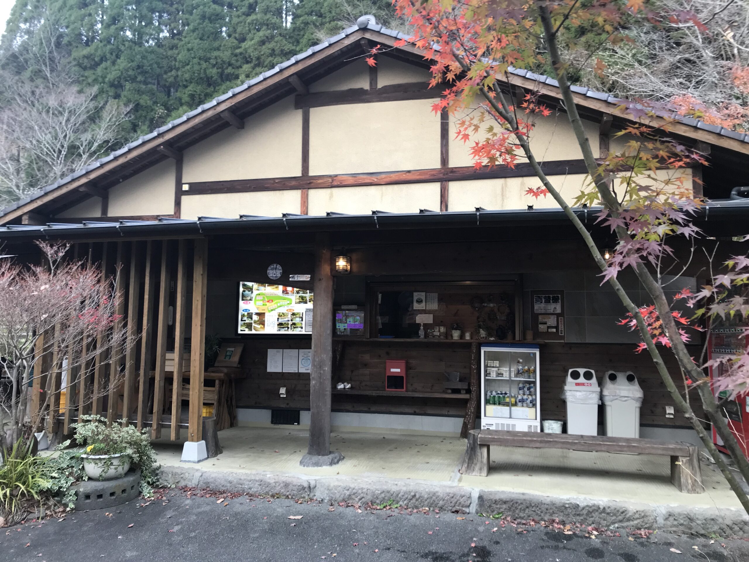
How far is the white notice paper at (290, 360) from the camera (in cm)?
857.8
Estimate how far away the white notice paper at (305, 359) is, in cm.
854.7
